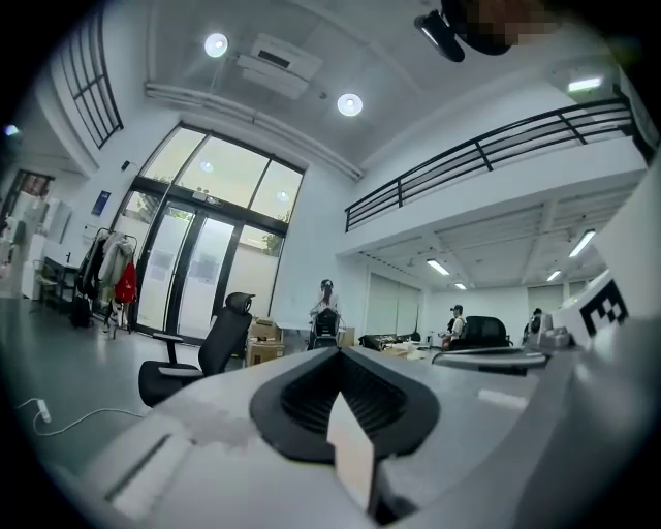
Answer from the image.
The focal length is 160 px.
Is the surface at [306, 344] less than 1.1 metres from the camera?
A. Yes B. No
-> B. No
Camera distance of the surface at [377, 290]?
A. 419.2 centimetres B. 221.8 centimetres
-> A. 419.2 centimetres
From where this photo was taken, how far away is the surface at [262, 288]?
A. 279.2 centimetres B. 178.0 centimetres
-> A. 279.2 centimetres
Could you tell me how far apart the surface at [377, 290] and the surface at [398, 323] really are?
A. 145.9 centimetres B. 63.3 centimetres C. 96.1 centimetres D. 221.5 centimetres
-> A. 145.9 centimetres
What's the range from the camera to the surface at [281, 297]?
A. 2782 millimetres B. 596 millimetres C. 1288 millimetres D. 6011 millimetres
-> A. 2782 millimetres
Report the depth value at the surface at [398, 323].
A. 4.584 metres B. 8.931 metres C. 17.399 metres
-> A. 4.584 metres
